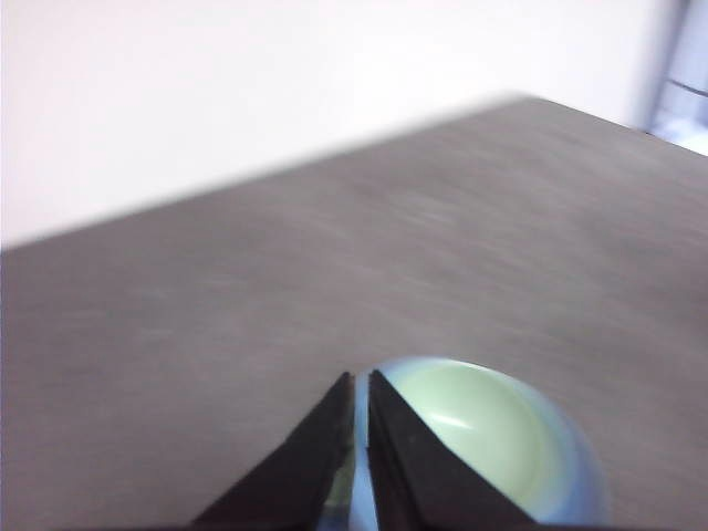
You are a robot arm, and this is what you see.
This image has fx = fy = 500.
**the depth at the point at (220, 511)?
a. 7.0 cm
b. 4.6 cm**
a

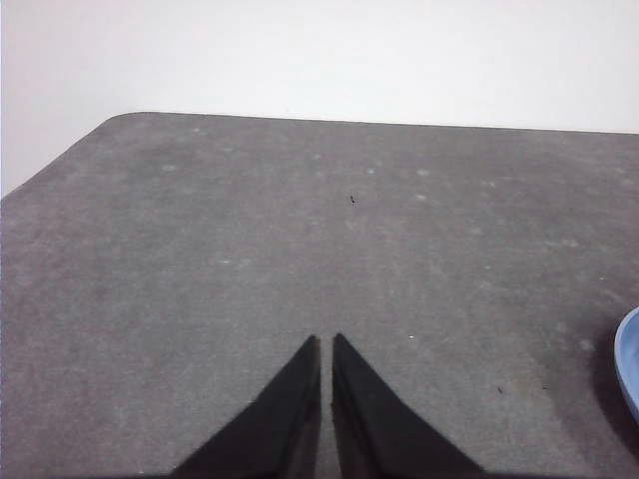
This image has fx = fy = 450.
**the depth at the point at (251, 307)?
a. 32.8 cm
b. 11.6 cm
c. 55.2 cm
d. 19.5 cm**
a

